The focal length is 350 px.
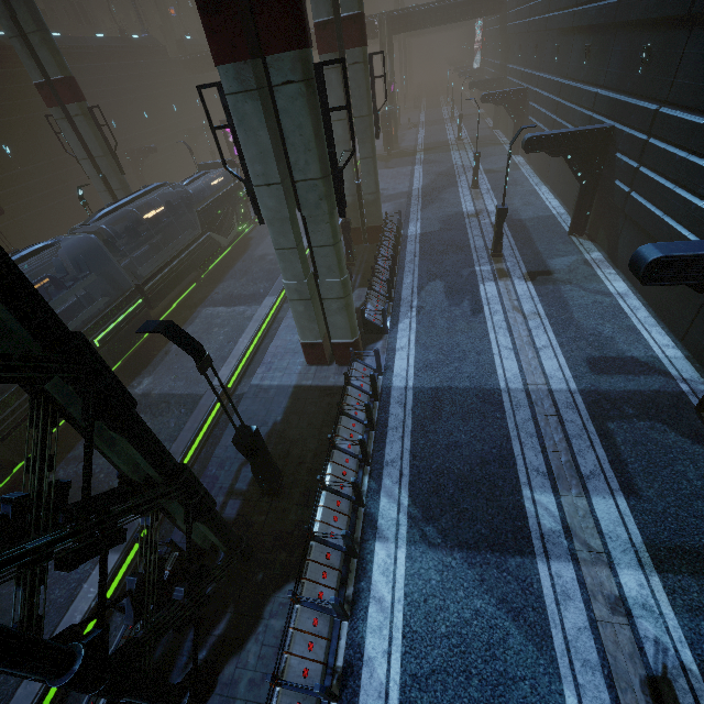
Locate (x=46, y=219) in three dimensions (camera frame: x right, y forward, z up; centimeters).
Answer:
(-2574, 2969, 1118)

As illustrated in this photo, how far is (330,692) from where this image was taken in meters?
5.93

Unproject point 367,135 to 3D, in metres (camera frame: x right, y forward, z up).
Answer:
(0.80, 17.62, 10.82)

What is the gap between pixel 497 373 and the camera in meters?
11.9

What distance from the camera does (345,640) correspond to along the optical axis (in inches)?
276

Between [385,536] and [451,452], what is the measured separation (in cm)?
293

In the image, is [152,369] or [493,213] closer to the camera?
[152,369]

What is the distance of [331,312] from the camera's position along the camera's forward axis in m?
11.8

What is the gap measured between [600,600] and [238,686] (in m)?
7.23

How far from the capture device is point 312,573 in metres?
7.45

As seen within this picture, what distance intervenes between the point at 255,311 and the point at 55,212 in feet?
81.1

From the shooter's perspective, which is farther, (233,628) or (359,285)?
(359,285)

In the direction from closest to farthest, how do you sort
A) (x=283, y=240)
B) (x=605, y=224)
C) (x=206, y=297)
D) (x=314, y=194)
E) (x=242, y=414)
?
(x=314, y=194)
(x=283, y=240)
(x=242, y=414)
(x=605, y=224)
(x=206, y=297)

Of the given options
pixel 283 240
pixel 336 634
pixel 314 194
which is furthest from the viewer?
pixel 283 240

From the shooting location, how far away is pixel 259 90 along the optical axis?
812 cm

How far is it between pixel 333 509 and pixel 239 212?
2416cm

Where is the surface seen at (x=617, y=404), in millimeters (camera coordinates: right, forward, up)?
(7783, 10312, -1531)

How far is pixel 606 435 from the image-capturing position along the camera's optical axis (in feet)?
31.6

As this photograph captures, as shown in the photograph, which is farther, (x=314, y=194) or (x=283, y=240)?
(x=283, y=240)

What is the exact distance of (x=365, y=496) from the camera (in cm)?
924

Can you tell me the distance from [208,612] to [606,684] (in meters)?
7.76

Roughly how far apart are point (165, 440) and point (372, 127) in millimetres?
17100

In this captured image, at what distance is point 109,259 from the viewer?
1562 centimetres
